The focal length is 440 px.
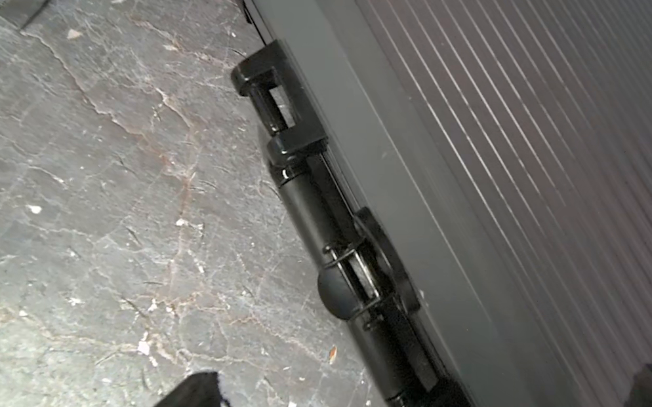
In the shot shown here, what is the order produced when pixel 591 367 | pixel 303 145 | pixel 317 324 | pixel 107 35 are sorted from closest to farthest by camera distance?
pixel 591 367 < pixel 303 145 < pixel 317 324 < pixel 107 35

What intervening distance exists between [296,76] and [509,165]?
77 mm

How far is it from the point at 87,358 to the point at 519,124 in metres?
0.19

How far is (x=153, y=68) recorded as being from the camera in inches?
8.80

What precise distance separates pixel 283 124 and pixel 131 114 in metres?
0.10

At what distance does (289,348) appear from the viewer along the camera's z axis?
0.20 metres

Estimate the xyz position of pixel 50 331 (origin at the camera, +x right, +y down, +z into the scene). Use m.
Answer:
(-0.105, 0.046, 0.208)

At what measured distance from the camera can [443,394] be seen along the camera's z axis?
0.13 m

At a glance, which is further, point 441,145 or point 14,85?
point 14,85

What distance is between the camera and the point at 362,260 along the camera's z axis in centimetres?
13.6

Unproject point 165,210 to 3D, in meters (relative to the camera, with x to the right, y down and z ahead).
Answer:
(-0.067, 0.001, 0.214)

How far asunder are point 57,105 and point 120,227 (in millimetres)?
60

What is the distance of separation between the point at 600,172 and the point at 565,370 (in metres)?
0.05

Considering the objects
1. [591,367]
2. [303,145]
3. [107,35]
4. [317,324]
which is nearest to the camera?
[591,367]

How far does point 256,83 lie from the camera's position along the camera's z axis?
0.16m

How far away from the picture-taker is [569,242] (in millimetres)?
115

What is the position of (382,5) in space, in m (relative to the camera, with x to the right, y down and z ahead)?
(0.017, -0.055, 0.125)

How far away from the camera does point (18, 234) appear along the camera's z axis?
0.703 ft

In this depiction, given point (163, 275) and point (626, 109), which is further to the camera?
point (163, 275)

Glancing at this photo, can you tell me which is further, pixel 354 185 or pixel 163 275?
pixel 163 275

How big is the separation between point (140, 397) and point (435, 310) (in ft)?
0.46

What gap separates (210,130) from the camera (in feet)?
0.72

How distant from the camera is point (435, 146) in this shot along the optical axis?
0.12 meters
